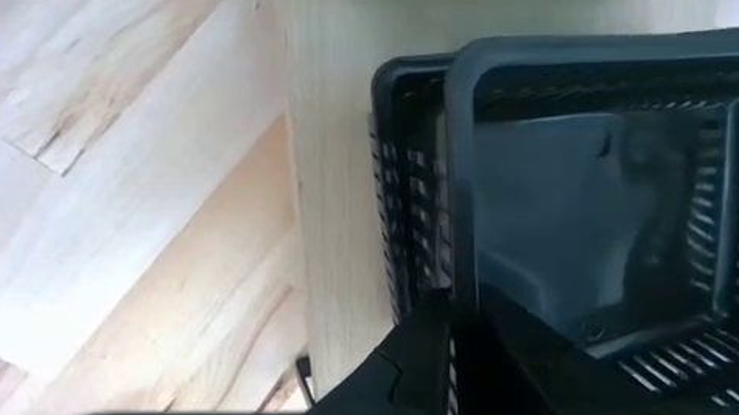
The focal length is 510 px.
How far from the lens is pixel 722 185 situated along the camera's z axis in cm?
20.5

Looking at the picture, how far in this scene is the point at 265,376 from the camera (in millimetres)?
237

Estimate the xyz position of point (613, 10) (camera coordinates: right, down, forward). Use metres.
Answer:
(0.108, -0.088, 0.218)

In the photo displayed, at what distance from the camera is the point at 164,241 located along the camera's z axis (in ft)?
0.69

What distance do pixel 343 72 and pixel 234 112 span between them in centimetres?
5.5

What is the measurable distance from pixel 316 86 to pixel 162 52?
6.5cm

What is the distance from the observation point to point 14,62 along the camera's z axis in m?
0.18

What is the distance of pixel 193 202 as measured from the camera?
0.21m

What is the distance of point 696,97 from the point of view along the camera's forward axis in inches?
7.60

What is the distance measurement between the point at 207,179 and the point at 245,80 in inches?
1.71

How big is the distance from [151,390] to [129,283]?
4.9 cm

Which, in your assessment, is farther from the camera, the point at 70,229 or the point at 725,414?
the point at 70,229

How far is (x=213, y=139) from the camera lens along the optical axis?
21.1 centimetres

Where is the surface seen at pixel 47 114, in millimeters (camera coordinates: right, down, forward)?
(-116, -34, 190)

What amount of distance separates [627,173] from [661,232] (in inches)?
1.31

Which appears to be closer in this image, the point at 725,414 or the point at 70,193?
the point at 725,414

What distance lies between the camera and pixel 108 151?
19.9cm

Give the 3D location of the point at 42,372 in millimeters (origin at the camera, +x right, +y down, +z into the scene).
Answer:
(-129, 66, 206)

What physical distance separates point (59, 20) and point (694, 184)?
25.4 cm

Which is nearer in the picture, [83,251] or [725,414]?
[725,414]

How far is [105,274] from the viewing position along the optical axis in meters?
0.21
